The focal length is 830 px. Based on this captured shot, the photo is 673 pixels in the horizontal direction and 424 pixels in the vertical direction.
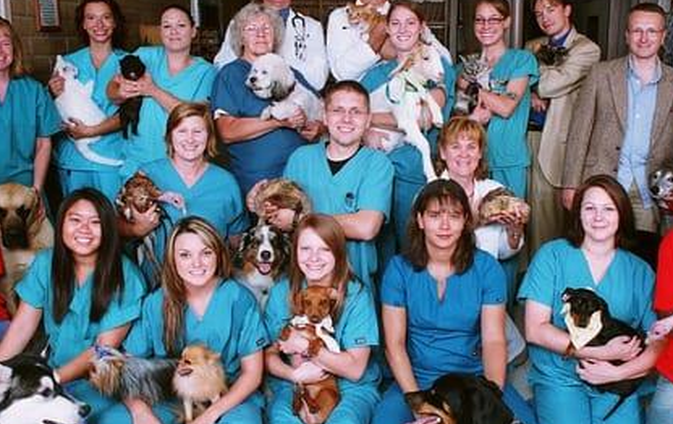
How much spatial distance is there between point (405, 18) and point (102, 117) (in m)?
1.38

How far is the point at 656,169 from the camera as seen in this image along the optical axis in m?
3.11

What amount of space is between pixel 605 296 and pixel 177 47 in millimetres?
1921

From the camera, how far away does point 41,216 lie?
3.24 meters

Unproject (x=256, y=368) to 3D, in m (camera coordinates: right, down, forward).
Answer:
(-0.25, 0.50, 2.65)

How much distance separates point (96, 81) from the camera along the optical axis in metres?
3.62

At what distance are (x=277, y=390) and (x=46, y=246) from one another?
111 cm

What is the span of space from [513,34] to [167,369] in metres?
5.37

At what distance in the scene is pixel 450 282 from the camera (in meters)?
2.68

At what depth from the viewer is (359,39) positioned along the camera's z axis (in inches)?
132

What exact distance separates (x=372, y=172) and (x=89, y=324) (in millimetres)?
1075

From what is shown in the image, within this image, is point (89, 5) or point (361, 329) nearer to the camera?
point (361, 329)

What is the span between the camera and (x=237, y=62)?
10.5 ft

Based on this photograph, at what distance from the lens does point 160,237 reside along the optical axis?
2982mm

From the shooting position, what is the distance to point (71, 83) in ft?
11.8

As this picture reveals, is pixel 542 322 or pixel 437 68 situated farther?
pixel 437 68

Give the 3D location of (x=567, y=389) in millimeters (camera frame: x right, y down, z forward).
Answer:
(728, 559, 2607)

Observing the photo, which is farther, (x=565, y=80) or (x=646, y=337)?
(x=565, y=80)

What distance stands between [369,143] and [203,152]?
0.65 meters

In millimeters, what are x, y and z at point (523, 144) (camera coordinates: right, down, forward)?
(769, -276, 3423)

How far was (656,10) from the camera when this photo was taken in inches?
121
